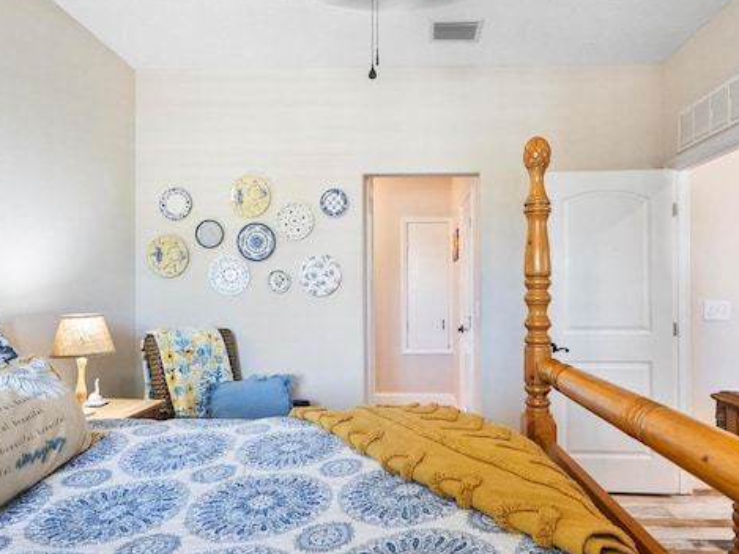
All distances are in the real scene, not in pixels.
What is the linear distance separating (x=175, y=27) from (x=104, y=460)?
2429 millimetres

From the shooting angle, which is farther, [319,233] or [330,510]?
[319,233]

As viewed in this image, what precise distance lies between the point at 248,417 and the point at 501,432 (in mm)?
1728

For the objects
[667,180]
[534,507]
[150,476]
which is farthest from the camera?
[667,180]

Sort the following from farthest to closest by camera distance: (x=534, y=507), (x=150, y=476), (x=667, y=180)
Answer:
(x=667, y=180) > (x=150, y=476) > (x=534, y=507)

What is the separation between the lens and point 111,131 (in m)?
2.87

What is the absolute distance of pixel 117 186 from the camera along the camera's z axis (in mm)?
2923

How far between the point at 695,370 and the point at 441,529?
2668mm

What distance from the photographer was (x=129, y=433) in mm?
1379

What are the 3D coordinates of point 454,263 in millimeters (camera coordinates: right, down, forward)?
(870, -133, 4359)

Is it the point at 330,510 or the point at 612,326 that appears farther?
the point at 612,326

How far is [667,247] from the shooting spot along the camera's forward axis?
100 inches

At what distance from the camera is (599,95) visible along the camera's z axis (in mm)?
2884

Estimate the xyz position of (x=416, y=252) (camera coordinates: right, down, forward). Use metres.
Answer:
(0.52, -0.26, 4.67)

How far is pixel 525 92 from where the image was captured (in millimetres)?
2915

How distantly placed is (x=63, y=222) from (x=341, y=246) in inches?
61.1

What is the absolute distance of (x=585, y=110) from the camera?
289 centimetres

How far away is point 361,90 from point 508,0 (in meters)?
1.09

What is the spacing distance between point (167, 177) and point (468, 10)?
2.19 meters

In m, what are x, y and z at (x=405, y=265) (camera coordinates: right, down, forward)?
(0.40, -0.12, 4.67)

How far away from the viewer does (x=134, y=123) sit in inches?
122

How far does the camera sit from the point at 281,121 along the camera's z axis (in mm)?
3039
